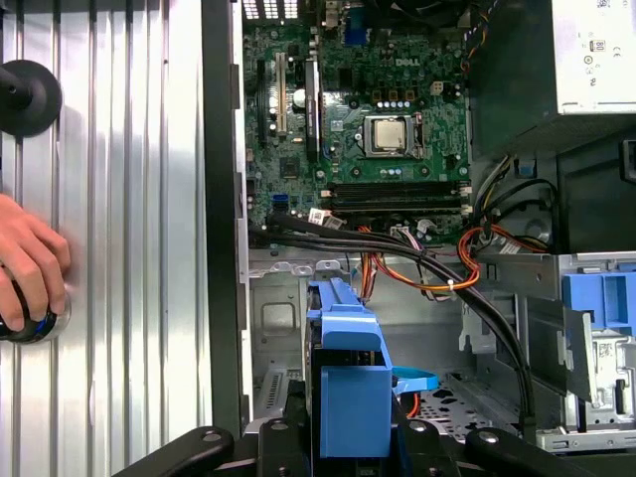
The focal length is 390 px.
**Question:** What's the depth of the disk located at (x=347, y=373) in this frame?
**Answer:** 4.3 inches

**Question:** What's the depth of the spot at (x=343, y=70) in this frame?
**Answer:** 16.8 inches

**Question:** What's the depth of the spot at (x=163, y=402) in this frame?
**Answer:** 17.0 inches

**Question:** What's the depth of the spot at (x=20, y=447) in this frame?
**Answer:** 16.6 inches

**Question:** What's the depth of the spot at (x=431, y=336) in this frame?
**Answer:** 17.4 inches

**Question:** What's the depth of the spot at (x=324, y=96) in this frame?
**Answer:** 16.8 inches

